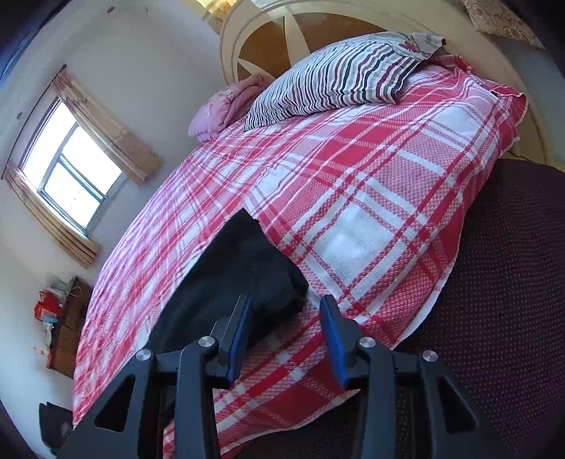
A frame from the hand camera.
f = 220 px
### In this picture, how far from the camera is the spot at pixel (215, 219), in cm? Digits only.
33.8

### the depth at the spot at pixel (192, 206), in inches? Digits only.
21.4

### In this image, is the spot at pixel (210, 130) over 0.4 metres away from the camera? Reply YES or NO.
YES

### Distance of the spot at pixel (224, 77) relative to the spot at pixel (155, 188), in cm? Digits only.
139.1

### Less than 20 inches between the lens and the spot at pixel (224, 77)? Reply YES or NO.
NO

